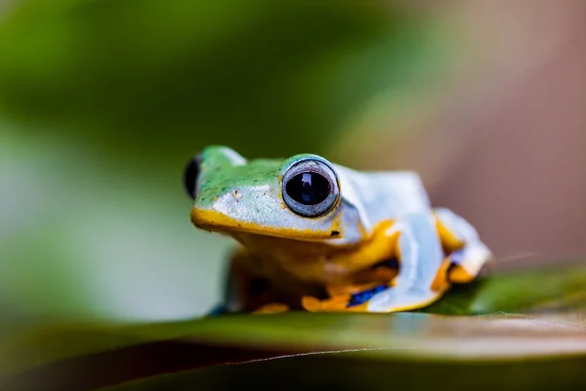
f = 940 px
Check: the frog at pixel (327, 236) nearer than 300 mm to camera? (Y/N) Y
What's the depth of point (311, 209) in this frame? 147 mm
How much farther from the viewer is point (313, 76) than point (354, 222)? 35 mm
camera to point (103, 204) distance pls 179 mm
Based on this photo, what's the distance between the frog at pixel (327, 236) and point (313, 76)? 51 mm
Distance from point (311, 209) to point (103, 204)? 51 mm
